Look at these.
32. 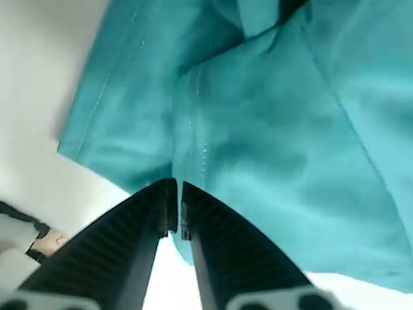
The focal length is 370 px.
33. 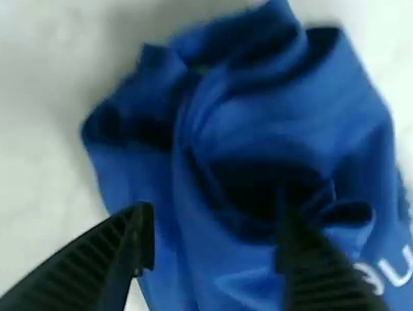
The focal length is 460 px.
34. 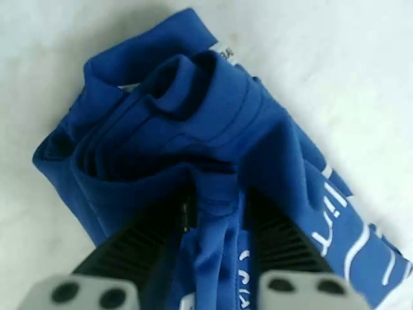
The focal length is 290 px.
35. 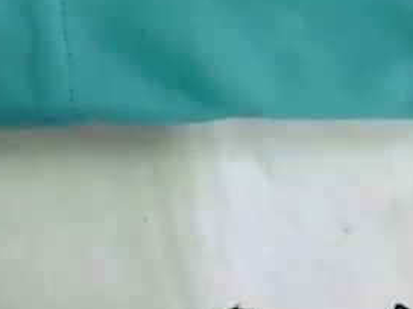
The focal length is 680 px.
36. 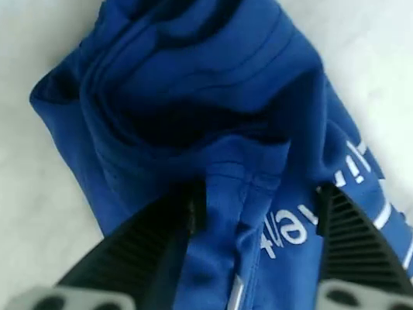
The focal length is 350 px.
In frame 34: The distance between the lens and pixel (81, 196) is 5.1 in.
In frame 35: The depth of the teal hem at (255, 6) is 5.9 in.
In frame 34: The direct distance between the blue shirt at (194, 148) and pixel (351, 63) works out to 3.3 in.
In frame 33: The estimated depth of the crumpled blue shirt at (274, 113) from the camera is 5.7 in.
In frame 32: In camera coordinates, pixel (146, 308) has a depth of 10.1 in.
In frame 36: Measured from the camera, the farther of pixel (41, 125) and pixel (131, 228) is pixel (41, 125).
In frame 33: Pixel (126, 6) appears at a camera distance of 6.8 in.
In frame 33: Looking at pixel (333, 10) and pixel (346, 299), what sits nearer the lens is pixel (346, 299).
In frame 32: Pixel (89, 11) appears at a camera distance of 5.3 in.
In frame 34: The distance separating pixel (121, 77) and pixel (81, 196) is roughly 2.2 in.
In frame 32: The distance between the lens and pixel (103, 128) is 6.5 in.
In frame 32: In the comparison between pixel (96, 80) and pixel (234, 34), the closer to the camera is pixel (234, 34).
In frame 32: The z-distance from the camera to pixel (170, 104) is 5.9 in.
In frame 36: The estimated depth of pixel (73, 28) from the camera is 5.5 in.
